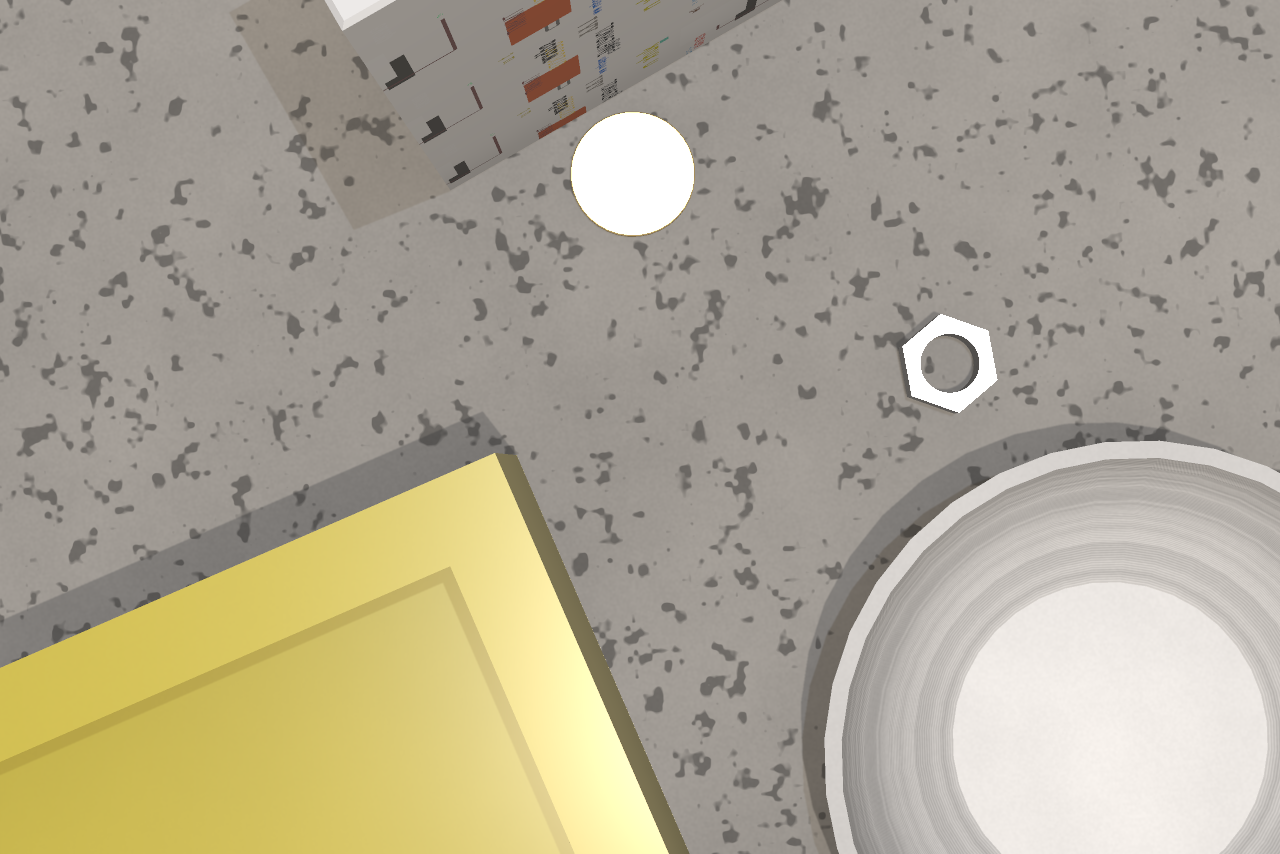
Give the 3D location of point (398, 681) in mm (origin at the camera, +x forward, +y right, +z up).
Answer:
(492, -45, -47)

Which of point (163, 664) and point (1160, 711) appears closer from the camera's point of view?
point (163, 664)

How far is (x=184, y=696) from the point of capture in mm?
492

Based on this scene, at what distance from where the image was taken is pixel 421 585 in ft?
1.615

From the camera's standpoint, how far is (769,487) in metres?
0.495

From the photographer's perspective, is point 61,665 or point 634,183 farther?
point 634,183

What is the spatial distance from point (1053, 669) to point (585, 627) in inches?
3.51

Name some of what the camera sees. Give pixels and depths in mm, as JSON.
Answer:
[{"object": "nut", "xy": [978, 352], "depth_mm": 487}]

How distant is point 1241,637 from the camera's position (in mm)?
490

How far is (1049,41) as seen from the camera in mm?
497

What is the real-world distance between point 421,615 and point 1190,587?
5.61 inches

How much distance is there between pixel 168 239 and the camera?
49.6 cm

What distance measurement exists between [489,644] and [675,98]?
4.98 inches

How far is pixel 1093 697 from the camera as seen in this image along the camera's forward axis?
1.610 feet

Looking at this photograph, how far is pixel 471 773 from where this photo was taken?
0.492 metres

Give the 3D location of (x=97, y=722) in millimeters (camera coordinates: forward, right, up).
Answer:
(492, -101, -55)

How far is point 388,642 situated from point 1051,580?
0.405 ft
